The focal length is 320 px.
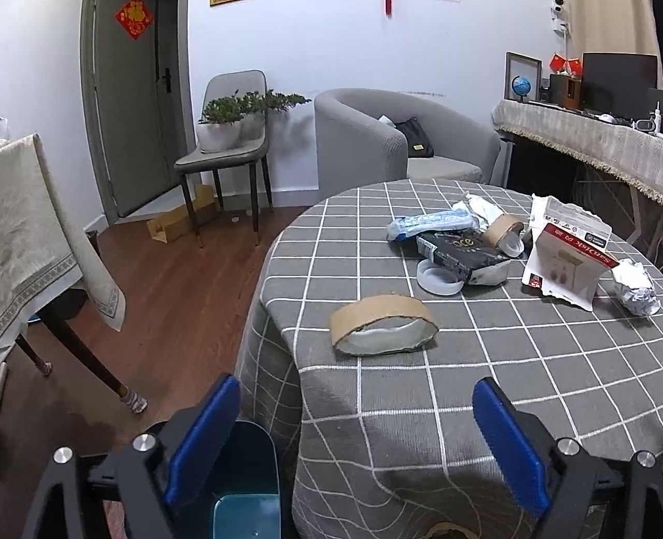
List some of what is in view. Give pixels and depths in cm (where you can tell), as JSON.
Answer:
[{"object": "flattened cardboard tape ring", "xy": [383, 323]}, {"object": "black packet", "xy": [463, 257], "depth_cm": 23.4}, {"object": "blue wrapper", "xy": [432, 225], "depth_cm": 26.7}, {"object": "crumpled paper ball", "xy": [637, 292]}, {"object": "grey checked cloth", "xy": [538, 362], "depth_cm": 16.8}, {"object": "armchair", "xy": [393, 144], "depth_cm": 89.3}]

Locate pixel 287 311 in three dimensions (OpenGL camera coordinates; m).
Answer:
(-0.032, -0.030, -0.226)

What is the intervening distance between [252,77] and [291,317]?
1.64 metres

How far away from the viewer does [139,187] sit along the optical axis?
7.033 ft

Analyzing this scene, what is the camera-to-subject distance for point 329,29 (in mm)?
1311

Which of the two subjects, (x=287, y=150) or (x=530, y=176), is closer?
(x=530, y=176)

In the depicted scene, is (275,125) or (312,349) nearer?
(312,349)

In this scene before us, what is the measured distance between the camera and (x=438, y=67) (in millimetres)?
1384

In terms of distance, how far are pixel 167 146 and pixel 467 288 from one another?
278.9cm

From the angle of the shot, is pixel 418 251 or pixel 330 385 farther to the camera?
pixel 418 251

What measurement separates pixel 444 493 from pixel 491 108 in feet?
6.20

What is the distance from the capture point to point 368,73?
4.715 feet

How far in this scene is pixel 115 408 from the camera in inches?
27.44

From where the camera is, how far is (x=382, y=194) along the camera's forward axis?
43.3cm

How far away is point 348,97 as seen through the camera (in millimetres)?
1322

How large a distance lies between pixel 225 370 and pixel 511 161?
61.31 inches

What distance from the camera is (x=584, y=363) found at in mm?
160

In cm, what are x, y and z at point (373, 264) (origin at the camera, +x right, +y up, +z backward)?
(3.6, 0.5, -27.7)
